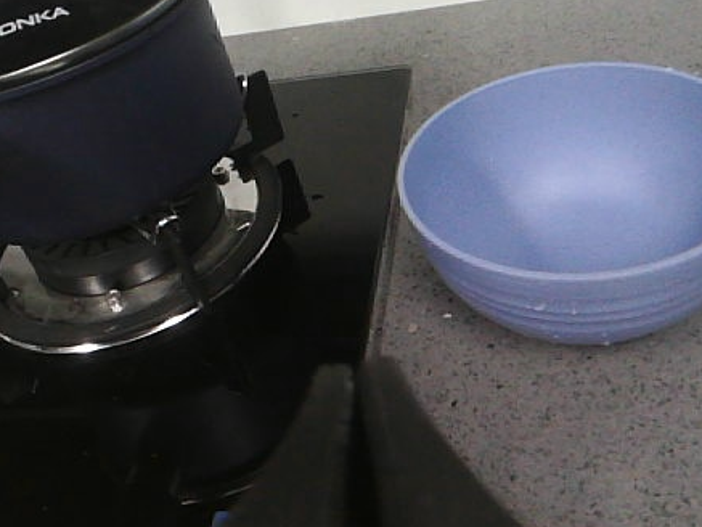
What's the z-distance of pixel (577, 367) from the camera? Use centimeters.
Looks like 33.5 cm.
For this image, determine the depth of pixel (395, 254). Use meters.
Around 0.414 m.
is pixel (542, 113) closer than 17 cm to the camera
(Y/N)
N
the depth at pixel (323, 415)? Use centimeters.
It's about 9.6 cm away.
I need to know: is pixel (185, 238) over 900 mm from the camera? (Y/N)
N
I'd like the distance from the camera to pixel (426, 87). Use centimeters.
53.4 cm from the camera.
